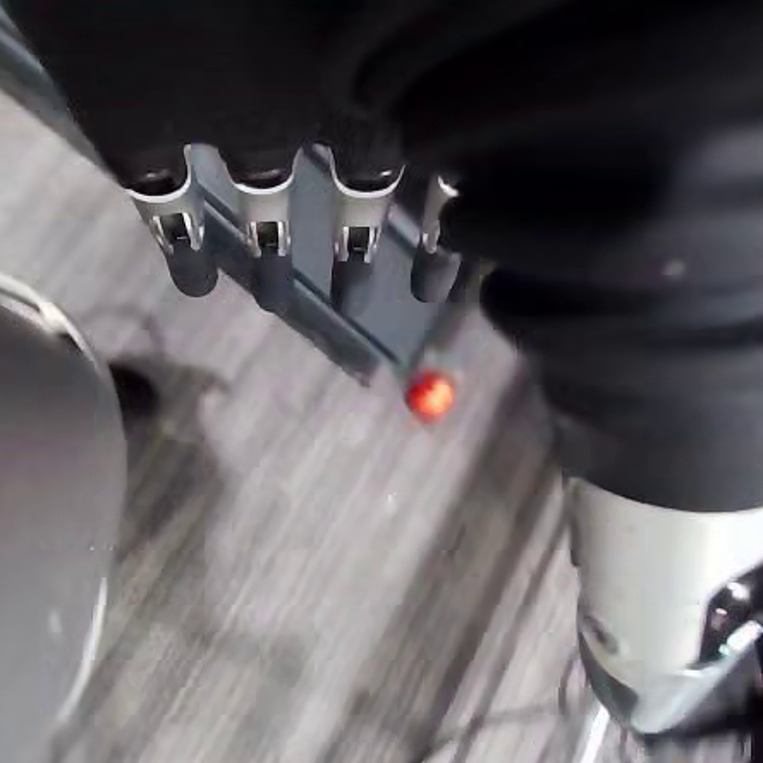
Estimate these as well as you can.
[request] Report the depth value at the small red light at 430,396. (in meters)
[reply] Roughly 0.727 m.
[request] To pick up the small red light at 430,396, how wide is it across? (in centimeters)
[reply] Looks like 6.9 cm.
